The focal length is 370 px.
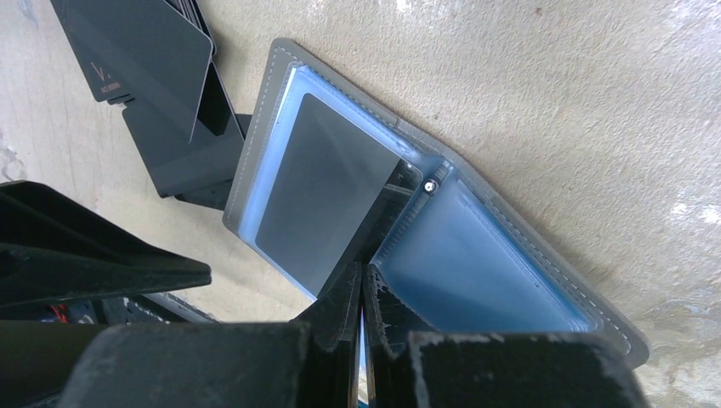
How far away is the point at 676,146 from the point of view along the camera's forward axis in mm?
99

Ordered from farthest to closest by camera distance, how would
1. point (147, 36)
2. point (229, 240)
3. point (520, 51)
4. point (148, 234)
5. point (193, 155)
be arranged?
point (148, 234), point (229, 240), point (193, 155), point (147, 36), point (520, 51)

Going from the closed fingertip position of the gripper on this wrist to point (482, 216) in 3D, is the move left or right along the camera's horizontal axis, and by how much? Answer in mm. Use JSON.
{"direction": "right", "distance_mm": 40}

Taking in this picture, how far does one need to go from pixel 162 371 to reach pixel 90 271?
0.385ft

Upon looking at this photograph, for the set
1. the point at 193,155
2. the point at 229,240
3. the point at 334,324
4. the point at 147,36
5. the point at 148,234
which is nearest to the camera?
the point at 334,324

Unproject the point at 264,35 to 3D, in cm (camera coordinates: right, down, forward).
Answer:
(-4.1, -6.9, 14.6)

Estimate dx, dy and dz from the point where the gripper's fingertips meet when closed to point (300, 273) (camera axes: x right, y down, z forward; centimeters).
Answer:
(-3.0, 0.4, 2.6)

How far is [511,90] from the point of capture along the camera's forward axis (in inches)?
4.44

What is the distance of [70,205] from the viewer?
14.9cm

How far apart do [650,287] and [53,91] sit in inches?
13.09

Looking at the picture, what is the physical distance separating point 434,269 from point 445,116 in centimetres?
5.6

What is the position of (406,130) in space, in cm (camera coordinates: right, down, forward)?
(1.4, -2.8, 13.0)

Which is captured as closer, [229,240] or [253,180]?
[253,180]

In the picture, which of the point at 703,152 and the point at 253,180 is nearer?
the point at 703,152

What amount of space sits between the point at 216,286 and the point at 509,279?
186 mm

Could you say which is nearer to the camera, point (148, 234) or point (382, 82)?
point (382, 82)

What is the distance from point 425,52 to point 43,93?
266 millimetres

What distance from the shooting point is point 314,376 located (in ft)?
0.122

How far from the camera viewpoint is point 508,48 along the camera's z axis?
0.356 ft

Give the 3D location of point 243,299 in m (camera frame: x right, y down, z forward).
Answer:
(-0.077, 0.056, 0.229)

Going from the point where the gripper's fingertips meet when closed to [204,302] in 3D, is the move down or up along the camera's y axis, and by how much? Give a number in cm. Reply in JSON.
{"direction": "down", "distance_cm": 3.8}

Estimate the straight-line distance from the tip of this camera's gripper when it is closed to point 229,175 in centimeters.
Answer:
8.7

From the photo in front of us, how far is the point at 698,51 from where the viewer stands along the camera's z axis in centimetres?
9.0

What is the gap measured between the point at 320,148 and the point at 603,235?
4.03 inches

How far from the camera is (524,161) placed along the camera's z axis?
0.119 m

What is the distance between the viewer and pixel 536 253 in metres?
0.121

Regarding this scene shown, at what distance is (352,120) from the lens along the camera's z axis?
0.132m
